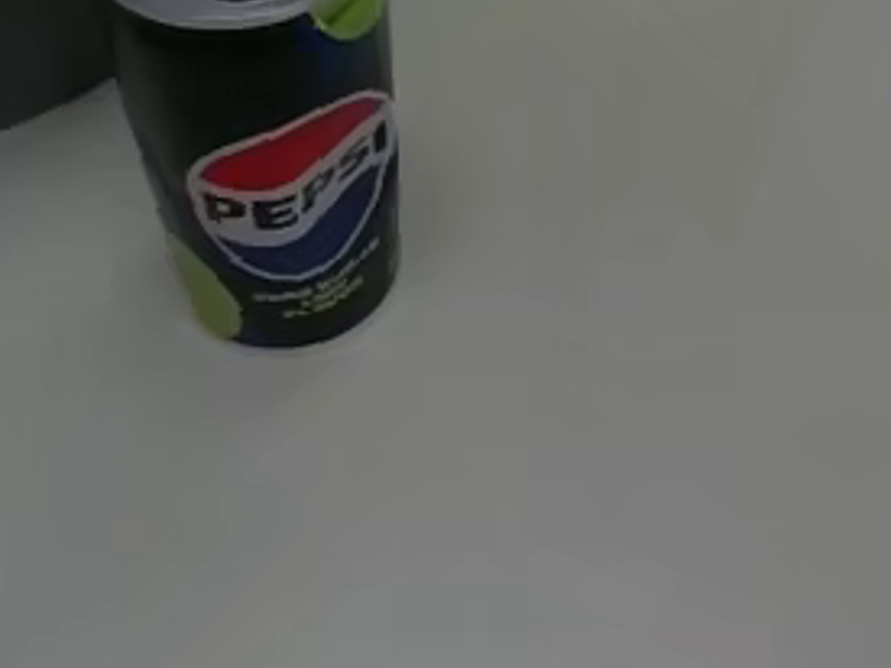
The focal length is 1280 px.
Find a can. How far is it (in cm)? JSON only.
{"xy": [257, 89], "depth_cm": 21.9}
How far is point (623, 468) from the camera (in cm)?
27.6
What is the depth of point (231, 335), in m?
0.289
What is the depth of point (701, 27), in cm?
34.9
